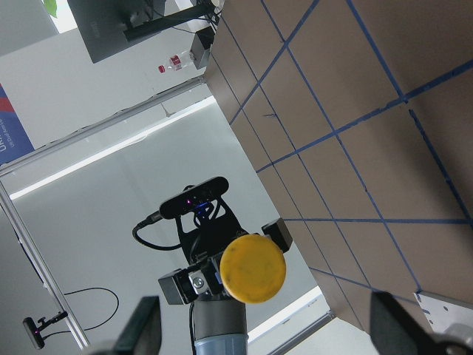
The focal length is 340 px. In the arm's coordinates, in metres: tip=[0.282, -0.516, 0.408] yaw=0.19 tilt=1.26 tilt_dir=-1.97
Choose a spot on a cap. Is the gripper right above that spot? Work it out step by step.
Cap: at (253, 268)
Where the gripper would land: right of the picture
Error right in the picture ~ -0.023 m
Error up in the picture ~ -0.029 m
Picture right, in the arm's axes = (cos(yaw), sin(yaw)) = (cos(0.19), sin(0.19)) = (0.982, 0.189)
Picture up, in the arm's axes = (-sin(yaw), cos(yaw)) = (-0.189, 0.982)
Move = error right * picture right + error up * picture up = -0.023 * (0.982, 0.189) + (-0.029) * (-0.189, 0.982) = (-0.017, -0.033) m
Target = tip + move = (0.282, -0.516) + (-0.017, -0.033) = (0.265, -0.549) m
Length of the move = sqrt((-0.017)**2 + (-0.033)**2) = 0.037 m
Lined up (within 0.02 m)? 0.037 >= 0.02, so no
